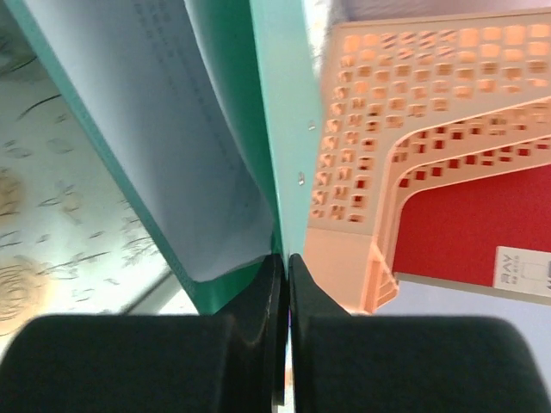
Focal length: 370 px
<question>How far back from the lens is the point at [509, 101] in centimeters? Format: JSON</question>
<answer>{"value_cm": 33.7}</answer>
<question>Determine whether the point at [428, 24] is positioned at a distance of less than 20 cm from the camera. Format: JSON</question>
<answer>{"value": false}</answer>
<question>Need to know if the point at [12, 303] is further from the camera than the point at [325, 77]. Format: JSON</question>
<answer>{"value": false}</answer>
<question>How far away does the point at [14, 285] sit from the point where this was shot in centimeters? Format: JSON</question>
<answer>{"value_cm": 14.3}</answer>
